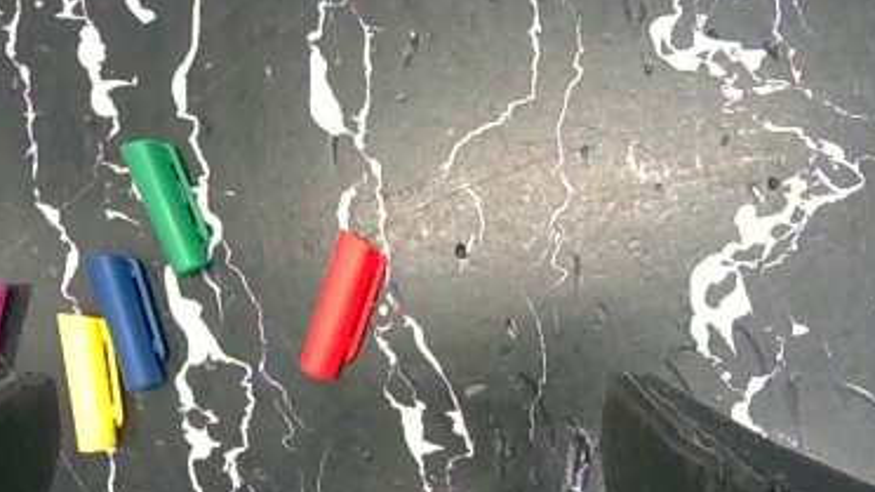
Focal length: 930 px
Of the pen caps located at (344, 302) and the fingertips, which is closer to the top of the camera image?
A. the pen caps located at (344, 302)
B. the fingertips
A
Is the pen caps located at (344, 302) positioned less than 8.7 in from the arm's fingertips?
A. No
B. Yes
B
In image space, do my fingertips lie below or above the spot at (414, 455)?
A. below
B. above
B
